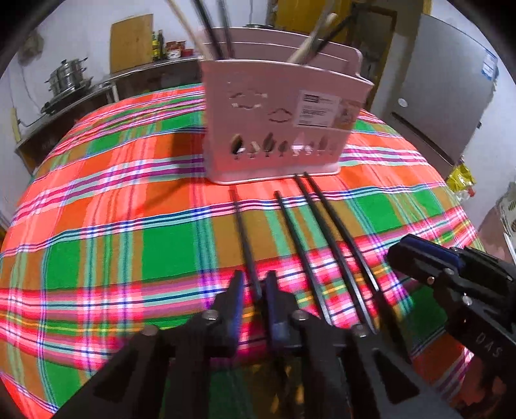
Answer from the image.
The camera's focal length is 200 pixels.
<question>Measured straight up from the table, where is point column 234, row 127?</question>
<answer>It's 49 millimeters up.</answer>
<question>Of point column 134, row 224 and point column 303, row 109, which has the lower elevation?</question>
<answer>It's point column 134, row 224.</answer>
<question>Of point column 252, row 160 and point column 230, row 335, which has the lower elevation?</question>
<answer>Point column 252, row 160 is lower.</answer>
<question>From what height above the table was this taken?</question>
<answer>The camera is at 126 millimeters.</answer>
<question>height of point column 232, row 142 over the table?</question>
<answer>It's 36 millimeters up.</answer>
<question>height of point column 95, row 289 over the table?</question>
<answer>Its height is 0 millimeters.</answer>
